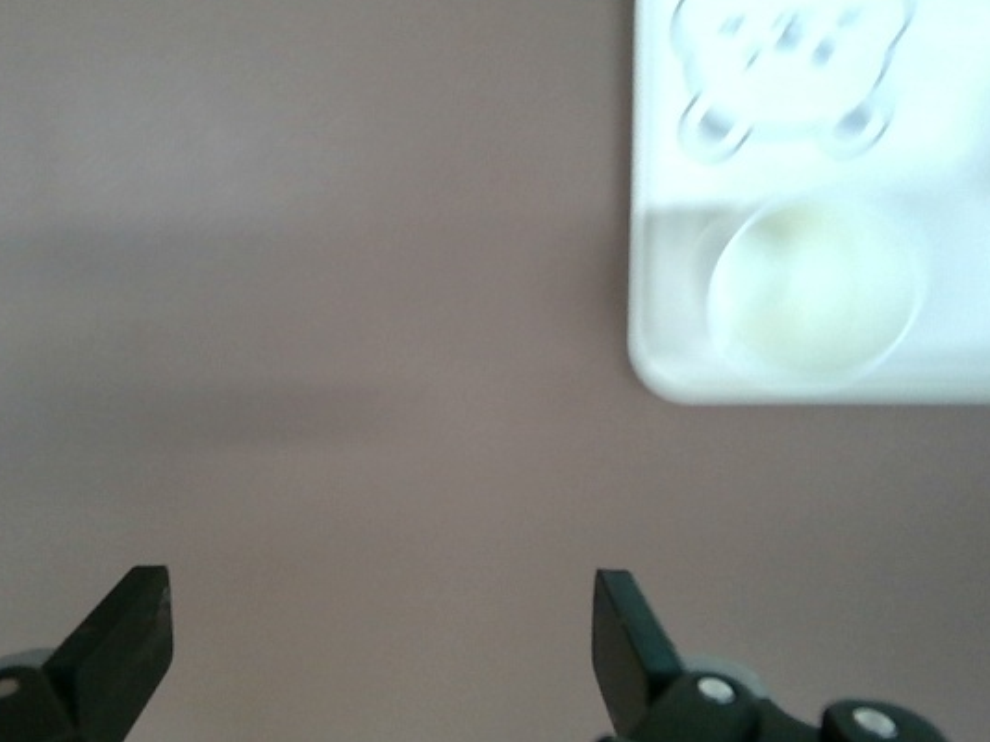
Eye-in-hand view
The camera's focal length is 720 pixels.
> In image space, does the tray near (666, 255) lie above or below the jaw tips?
The tray near (666, 255) appears above the jaw tips in the photo.
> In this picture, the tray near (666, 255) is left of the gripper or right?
The tray near (666, 255)? right.
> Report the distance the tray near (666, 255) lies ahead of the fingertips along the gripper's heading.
7.8 in forward.
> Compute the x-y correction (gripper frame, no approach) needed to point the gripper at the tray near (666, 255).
Move 5.1 in right and 3.4 in up.
